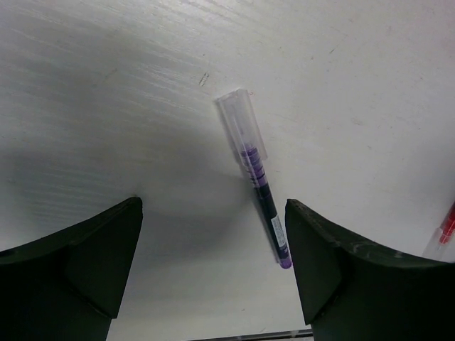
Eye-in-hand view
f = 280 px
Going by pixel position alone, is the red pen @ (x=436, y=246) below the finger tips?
Yes.

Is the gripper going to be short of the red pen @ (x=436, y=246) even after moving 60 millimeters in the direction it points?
No.

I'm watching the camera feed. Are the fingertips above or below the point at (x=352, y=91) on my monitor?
In the image, the fingertips are below the point at (x=352, y=91).

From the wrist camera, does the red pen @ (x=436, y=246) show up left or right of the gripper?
It's right for the red pen @ (x=436, y=246).

